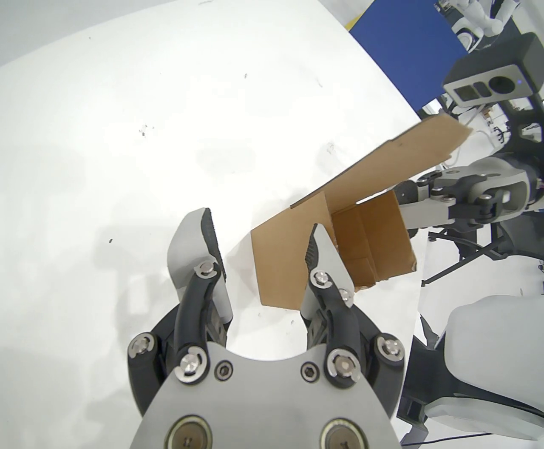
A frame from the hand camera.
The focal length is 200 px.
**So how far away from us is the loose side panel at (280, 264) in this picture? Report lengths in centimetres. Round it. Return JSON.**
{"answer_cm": 18}

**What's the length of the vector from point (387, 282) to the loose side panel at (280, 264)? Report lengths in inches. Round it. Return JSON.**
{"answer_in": 9}

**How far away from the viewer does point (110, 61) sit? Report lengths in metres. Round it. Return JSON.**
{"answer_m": 0.20}

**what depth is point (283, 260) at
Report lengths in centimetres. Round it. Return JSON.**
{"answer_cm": 18}

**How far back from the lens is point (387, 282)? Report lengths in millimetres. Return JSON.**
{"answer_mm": 312}

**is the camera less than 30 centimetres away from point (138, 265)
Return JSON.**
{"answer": true}

